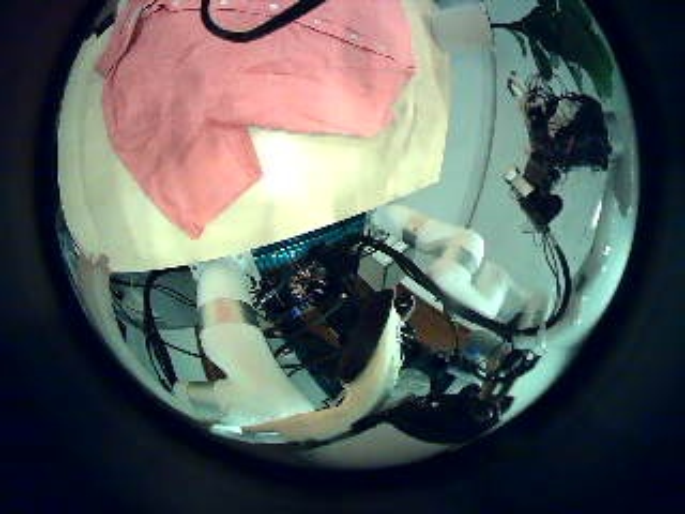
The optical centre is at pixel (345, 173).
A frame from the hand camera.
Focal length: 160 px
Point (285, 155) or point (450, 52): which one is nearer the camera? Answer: That's point (285, 155).
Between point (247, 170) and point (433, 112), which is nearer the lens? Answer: That's point (247, 170).
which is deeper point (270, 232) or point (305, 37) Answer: Point (270, 232) is more distant.
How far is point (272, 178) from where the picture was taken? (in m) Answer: That's 0.242m.
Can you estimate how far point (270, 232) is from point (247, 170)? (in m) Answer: Around 0.124m, point to point.
